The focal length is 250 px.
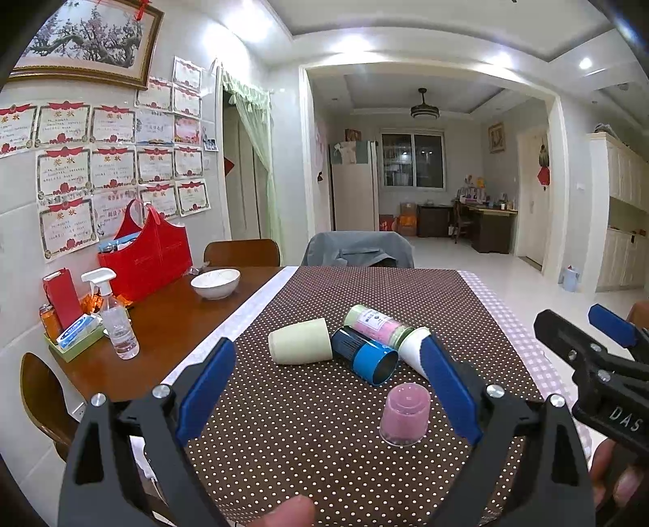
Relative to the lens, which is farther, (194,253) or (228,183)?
(228,183)

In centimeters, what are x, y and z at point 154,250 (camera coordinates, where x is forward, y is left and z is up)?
(80.0, 66.5, 8.2)

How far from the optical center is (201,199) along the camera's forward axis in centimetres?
136.6

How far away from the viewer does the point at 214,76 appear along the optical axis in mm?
1237

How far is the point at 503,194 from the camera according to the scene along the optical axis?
3.444m

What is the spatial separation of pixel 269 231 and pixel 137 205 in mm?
1714

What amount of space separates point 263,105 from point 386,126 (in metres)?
3.262

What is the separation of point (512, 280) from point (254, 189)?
3114mm

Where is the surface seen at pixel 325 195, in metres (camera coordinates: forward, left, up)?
(3.289, 0.015, 1.040)

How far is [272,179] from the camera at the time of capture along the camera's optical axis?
2.365m

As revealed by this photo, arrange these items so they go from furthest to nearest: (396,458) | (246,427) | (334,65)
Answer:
(334,65) > (246,427) > (396,458)

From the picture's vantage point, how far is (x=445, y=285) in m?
0.720

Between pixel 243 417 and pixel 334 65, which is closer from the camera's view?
pixel 243 417

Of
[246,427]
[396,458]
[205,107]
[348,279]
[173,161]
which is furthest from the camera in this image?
[205,107]

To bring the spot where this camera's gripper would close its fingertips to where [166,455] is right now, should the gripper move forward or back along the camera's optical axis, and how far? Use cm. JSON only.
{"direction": "back", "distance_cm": 8.6}

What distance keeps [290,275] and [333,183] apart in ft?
10.909

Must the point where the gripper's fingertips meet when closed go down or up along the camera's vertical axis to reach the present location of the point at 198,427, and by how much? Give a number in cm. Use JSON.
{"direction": "down", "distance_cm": 2.3}

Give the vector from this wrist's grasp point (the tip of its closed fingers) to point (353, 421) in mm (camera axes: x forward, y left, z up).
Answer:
(174, -38, -175)

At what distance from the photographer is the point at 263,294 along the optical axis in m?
0.732

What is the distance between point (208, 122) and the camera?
1.304 meters

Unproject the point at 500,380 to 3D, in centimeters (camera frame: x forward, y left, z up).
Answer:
(32.6, -30.3, -18.8)

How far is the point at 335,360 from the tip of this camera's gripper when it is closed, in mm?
337

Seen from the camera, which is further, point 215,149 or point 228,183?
point 228,183

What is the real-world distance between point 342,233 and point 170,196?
3.056 ft

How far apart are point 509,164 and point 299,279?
14.218 feet

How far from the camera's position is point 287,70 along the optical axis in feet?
6.620

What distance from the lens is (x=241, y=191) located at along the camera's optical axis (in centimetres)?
236.1
